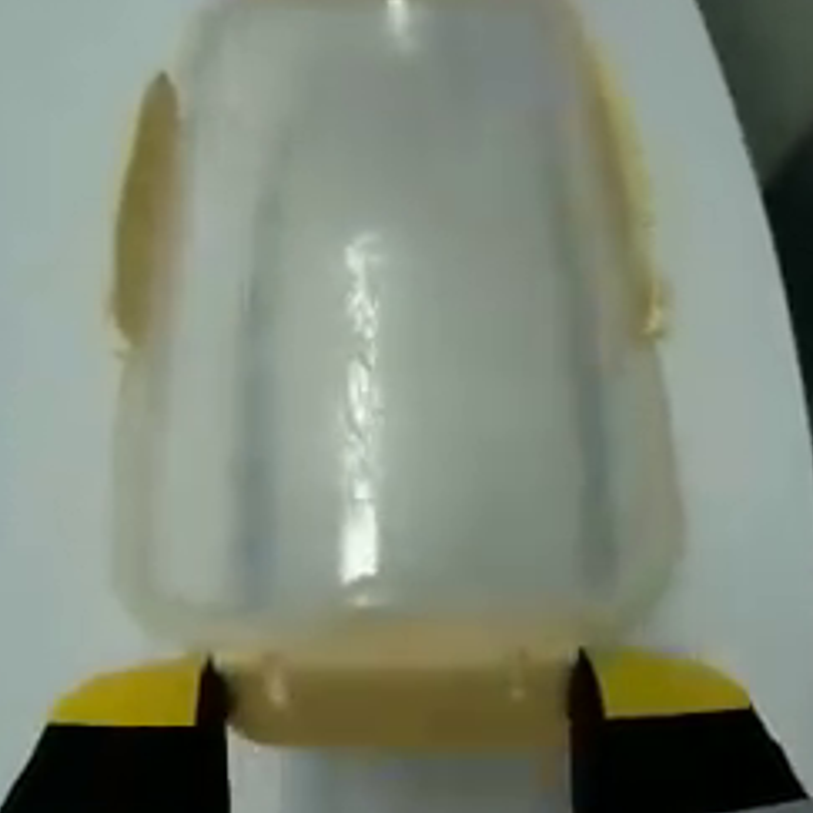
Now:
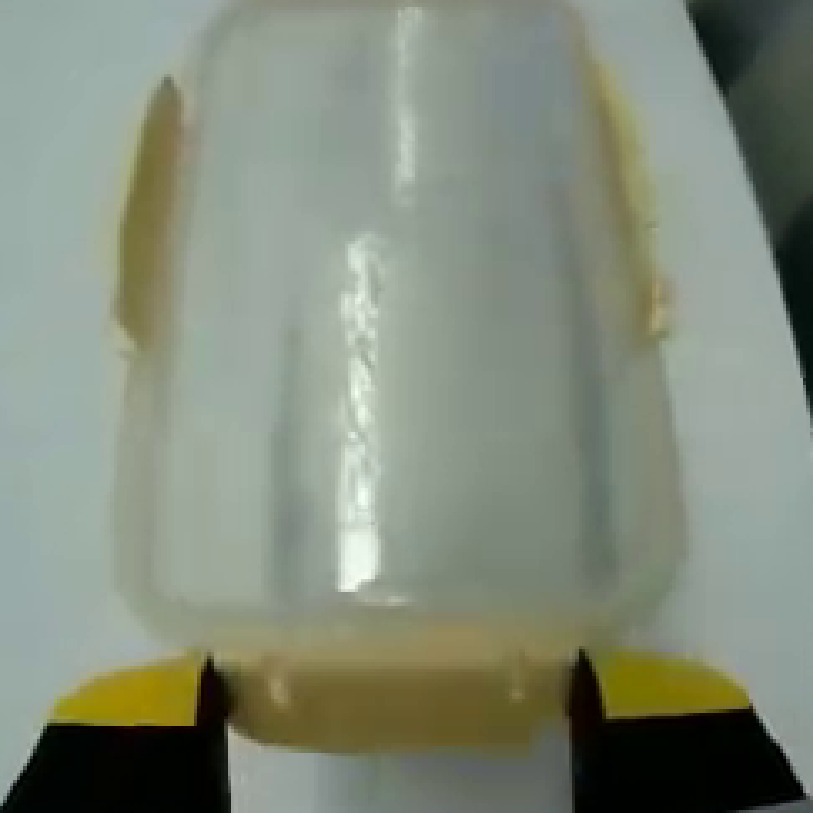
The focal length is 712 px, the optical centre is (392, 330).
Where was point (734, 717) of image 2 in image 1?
on the gripper
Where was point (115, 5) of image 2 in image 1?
out of view
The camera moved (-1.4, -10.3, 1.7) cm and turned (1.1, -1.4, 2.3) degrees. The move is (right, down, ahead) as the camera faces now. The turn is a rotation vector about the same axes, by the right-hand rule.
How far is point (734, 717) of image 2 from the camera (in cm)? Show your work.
Same point in image 1: it moves with the camera, so can't triangulate
Depth by eye ≈ 7.7 cm
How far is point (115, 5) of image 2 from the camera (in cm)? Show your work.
Same point in image 1: out of view, so can't triangulate
Depth by eye ≈ 36.4 cm
